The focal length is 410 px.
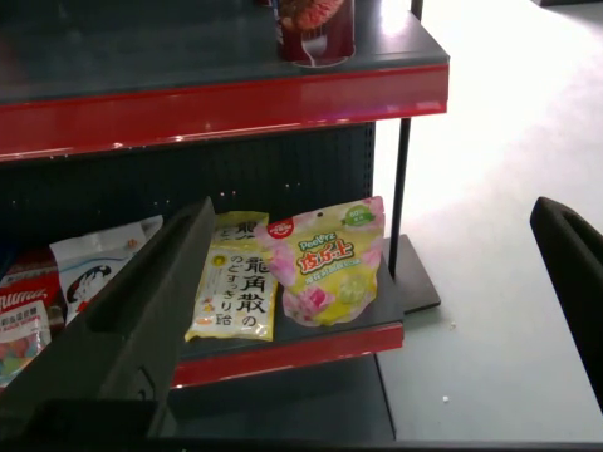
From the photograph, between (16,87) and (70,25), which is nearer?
(16,87)

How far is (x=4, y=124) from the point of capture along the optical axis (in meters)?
0.326

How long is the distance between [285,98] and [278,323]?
410 mm

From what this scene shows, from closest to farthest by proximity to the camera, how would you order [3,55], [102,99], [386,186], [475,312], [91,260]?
[102,99] → [3,55] → [91,260] → [475,312] → [386,186]

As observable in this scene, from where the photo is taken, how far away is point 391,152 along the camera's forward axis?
1813 mm

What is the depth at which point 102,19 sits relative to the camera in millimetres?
460

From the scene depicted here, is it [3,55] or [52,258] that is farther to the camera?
[52,258]

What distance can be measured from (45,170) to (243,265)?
37.3 cm

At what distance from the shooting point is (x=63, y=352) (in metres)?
0.076

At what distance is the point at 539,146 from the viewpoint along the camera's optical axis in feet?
5.874

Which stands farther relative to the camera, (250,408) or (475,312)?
(475,312)

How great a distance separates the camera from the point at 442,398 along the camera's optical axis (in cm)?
109.6

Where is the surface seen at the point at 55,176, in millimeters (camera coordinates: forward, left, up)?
(755, 418, 85)

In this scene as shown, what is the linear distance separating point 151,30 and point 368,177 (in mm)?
497

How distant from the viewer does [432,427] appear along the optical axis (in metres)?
1.050

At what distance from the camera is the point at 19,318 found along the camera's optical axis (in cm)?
66.3

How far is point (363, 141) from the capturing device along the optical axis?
2.534ft

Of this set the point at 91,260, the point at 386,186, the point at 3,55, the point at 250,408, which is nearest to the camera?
the point at 3,55

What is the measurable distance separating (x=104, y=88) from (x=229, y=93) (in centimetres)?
9.1

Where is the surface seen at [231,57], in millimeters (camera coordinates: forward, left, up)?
(356, 57, 142)

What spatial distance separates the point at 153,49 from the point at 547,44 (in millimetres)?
2820

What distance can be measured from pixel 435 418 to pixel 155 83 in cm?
107.0

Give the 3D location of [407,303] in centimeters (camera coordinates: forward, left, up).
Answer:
(125.7, -33.3, -24.1)
